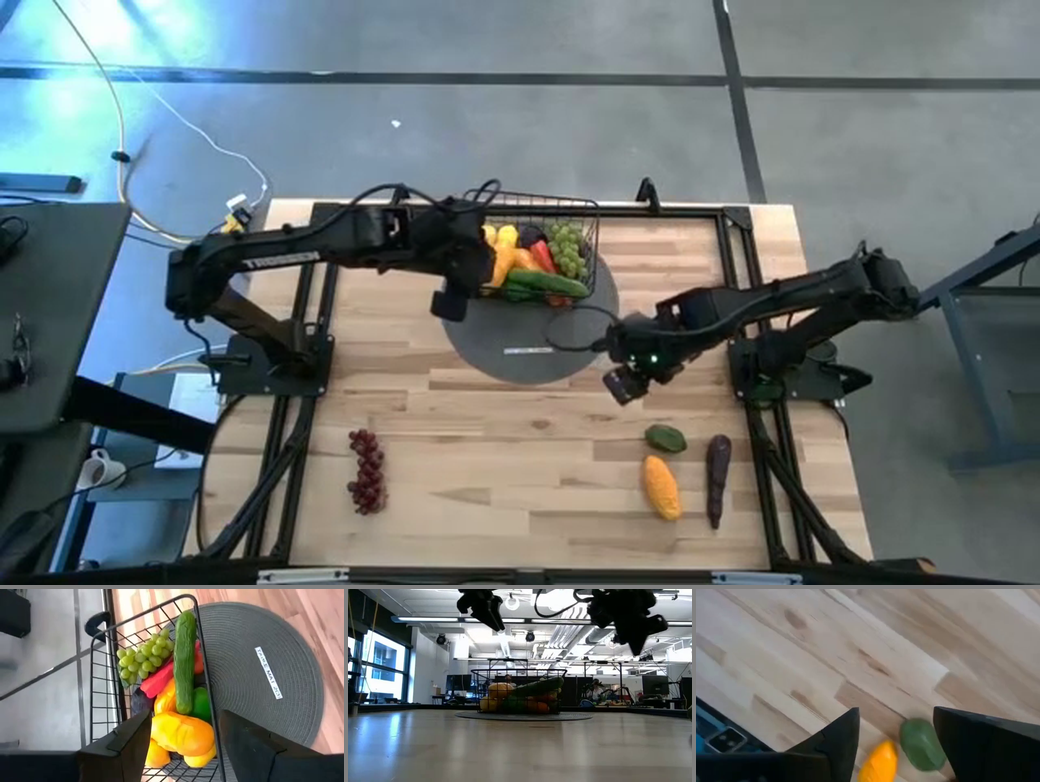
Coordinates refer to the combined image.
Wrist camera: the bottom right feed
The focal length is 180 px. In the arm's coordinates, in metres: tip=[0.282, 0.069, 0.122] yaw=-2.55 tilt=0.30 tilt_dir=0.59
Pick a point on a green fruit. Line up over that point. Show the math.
Green fruit: pixel (923, 745)
Where the gripper would land: (921, 663)
Gap right in the image ≈ 0.013 m
Gap up in the image ≈ -0.088 m
Image right, in the arm's axes = (cos(yaw), sin(yaw)) = (cos(-2.55), sin(-2.55)) = (-0.830, -0.558)
Image up, in the arm's axes = (-sin(yaw), cos(yaw)) = (0.558, -0.830)
Move = gap right × image right + gap up × image up = 0.013 × (-0.830, -0.558) + (-0.088) × (0.558, -0.830) = (-0.060, 0.066) m
New position = tip + move = (0.282, 0.069) + (-0.060, 0.066) = (0.222, 0.135) m
Length of the move = √((-0.060)² + 0.066²) = 0.089 m
Already lined up (within 0.02 m)? 0.089 ≥ 0.02, so no
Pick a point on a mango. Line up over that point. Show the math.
Mango: pixel (878, 764)
Where the gripper would land: (921, 663)
Gap right in the image ≈ -0.040 m
Gap up in the image ≈ -0.128 m
Image right, in the arm's axes = (cos(yaw), sin(yaw)) = (cos(-2.55), sin(-2.55)) = (-0.830, -0.558)
Image up, in the arm's axes = (-sin(yaw), cos(yaw)) = (0.558, -0.830)
Move = gap right × image right + gap up × image up = -0.040 × (-0.830, -0.558) + (-0.128) × (0.558, -0.830) = (-0.038, 0.129) m
New position = tip + move = (0.282, 0.069) + (-0.038, 0.129) = (0.244, 0.198) m
Length of the move = √((-0.038)² + 0.129²) = 0.134 m
Already lined up (within 0.02 m)? 0.134 ≥ 0.02, so no
